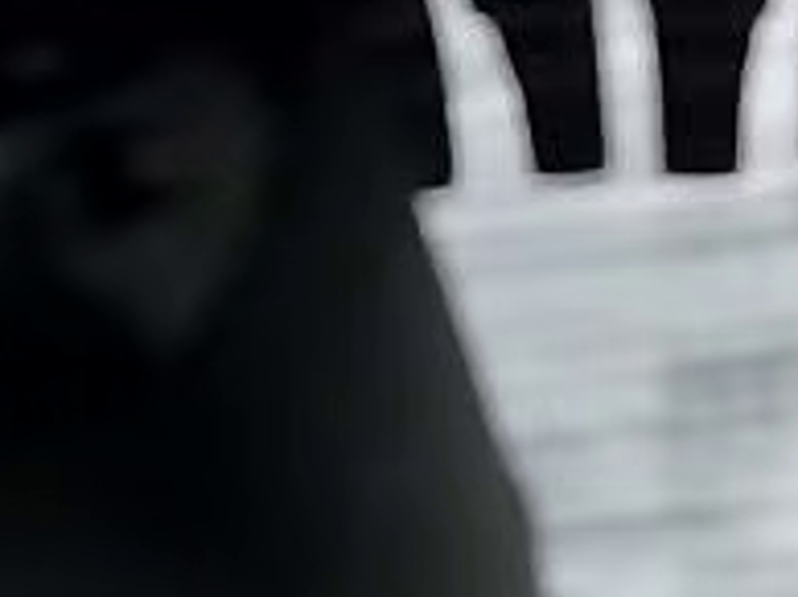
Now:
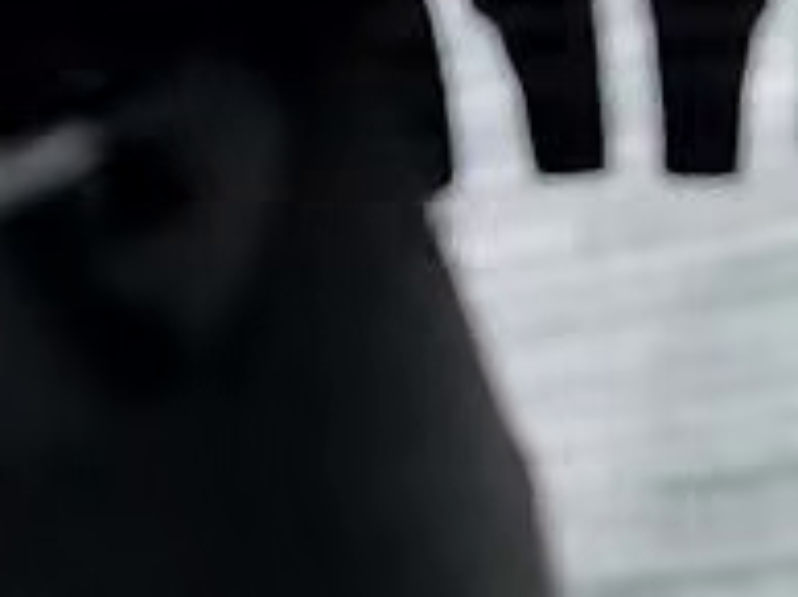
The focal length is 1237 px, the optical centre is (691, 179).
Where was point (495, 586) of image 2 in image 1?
on the gripper
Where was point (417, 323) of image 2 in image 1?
on the gripper
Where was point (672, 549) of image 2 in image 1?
hidden
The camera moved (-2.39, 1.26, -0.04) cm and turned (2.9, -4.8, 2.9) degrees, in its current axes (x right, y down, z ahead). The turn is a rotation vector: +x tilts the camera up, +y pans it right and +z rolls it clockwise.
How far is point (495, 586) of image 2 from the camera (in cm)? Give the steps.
Match in image 1: it moves with the camera, so can't triangulate
Depth ≈ 8.4 cm
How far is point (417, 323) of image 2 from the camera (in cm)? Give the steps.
Match in image 1: it moves with the camera, so can't triangulate
Depth ≈ 7.6 cm
